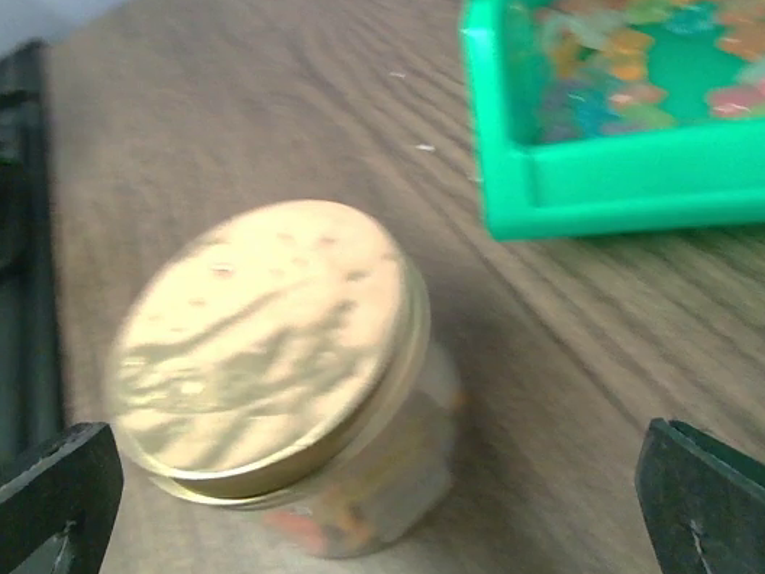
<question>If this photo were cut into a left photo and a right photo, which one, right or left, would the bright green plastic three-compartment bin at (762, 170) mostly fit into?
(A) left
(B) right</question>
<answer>(B)</answer>
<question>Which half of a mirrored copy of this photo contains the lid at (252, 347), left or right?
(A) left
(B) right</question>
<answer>(B)</answer>
